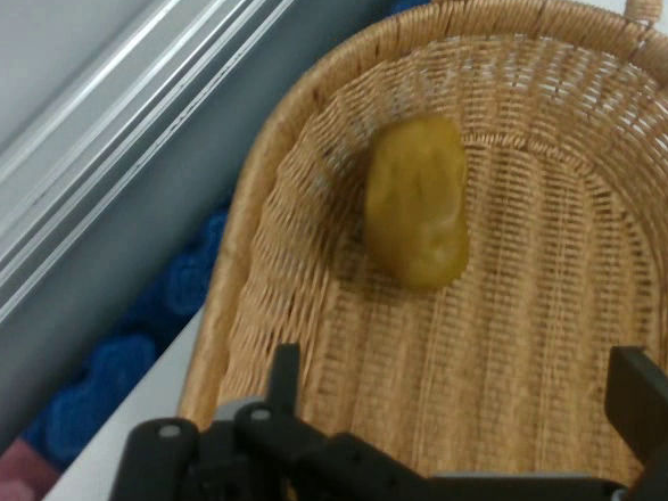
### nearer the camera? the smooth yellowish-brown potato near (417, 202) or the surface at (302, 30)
smooth yellowish-brown potato near (417, 202)

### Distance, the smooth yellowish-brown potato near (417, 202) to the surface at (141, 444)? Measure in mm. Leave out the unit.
235

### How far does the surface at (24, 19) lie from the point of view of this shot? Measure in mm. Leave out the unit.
463

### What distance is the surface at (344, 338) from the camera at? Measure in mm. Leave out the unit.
367

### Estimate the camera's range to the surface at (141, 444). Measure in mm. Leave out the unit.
119

